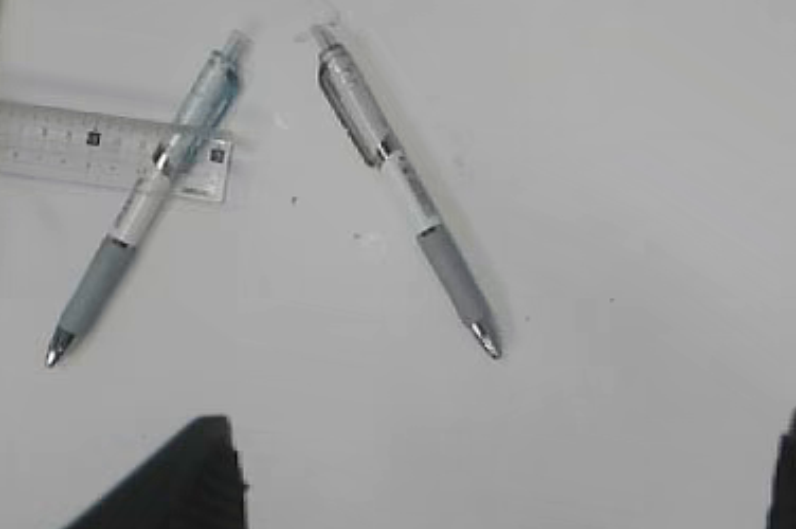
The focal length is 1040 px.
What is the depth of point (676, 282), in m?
0.40
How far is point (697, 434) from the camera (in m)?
0.39
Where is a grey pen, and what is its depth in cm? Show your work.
Location: (346, 85)
Opposite edges: (312, 27), (496, 358)
Apparent span = sqrt((496 - 312)^2 + (358 - 27)^2) = 379 px
Real span ≈ 15.2 cm
Depth = focal length * real span / apparent span = 1040 * 15.2 / 379 = 41.7 cm
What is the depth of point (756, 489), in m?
0.39
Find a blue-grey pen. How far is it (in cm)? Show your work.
Location: (214, 94)
Opposite edges: (59, 360), (244, 39)
Apparent span = sqrt((244 - 59)^2 + (360 - 39)^2) = 370 px
Real span ≈ 14.6 cm
Depth = focal length * real span / apparent span = 1040 * 14.6 / 370 = 41.0 cm
